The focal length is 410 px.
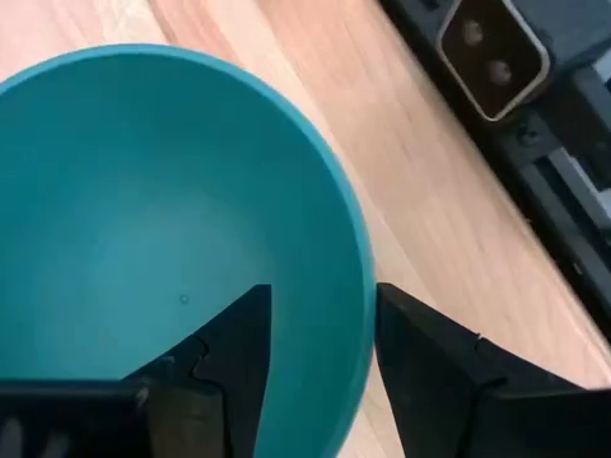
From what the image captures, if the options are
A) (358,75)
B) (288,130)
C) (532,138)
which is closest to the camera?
(288,130)

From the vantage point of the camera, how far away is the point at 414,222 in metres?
0.18

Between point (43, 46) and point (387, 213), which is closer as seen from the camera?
point (387, 213)

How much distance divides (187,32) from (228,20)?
2.1 cm

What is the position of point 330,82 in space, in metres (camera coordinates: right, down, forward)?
(0.011, -0.069, 0.194)

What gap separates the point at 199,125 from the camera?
0.14 metres

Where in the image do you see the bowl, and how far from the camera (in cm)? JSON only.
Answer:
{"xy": [116, 229], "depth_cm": 16.2}

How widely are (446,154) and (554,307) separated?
77 mm

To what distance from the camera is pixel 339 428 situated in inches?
4.21

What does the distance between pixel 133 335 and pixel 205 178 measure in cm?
6.9

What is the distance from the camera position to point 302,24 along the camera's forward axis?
20.0cm

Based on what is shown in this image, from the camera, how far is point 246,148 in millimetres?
141

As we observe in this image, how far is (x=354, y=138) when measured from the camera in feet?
0.62

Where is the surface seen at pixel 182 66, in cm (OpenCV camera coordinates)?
(-3.8, -5.0, 12.5)

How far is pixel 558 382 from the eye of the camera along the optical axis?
63 mm

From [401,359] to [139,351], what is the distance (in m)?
0.12

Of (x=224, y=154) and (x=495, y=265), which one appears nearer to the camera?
(x=224, y=154)

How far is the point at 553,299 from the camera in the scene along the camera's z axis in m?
0.17
